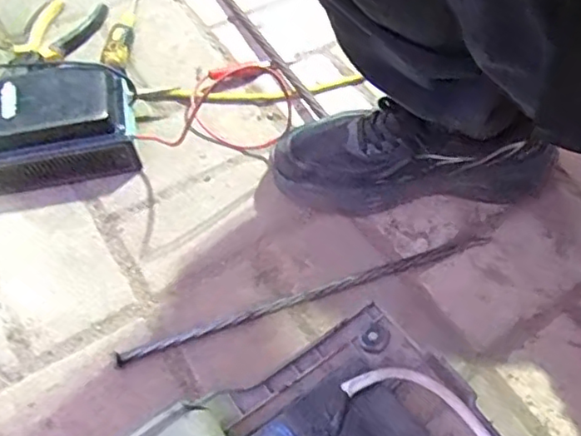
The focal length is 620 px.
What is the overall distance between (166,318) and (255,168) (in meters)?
0.176

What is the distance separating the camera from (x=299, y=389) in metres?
0.333

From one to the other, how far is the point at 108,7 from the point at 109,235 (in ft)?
1.120

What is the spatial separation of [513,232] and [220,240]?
27.3cm

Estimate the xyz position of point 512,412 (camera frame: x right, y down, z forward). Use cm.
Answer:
(17.5, 15.4, 47.1)

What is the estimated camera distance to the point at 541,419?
1.529ft

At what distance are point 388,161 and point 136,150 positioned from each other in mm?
249

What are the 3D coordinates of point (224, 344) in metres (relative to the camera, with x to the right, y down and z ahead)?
(-0.053, 0.104, 0.523)

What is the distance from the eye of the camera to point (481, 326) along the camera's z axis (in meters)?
0.512

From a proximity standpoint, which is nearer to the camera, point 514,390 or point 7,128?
point 514,390

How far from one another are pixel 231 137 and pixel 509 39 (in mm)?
371

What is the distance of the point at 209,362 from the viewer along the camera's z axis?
51.7cm

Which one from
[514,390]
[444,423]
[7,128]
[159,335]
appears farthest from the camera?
[7,128]

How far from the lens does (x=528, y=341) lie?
1.642ft

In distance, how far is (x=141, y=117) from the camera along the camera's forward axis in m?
0.678

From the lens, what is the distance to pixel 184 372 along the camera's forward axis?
0.513m

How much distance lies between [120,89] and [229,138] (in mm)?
115

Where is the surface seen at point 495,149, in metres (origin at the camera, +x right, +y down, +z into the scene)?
(0.179, -0.060, 0.522)

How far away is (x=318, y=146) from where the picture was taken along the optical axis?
1.869 feet

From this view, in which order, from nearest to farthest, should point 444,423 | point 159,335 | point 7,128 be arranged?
point 444,423 < point 159,335 < point 7,128

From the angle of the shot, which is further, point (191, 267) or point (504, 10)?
point (191, 267)

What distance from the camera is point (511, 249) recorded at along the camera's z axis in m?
0.552

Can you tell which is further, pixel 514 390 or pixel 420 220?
pixel 420 220
